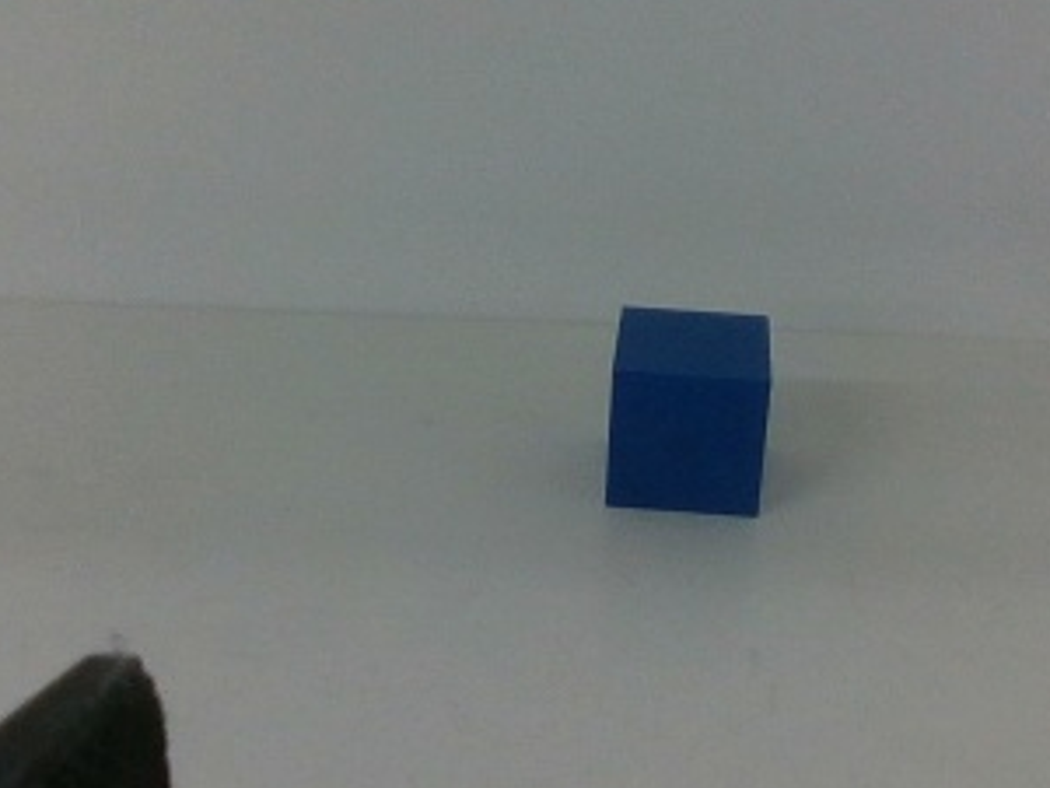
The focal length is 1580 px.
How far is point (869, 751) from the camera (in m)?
0.411
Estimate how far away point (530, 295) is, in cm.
65.2
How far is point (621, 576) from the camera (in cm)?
48.4
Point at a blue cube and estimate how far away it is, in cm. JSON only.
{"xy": [691, 376], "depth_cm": 49.1}
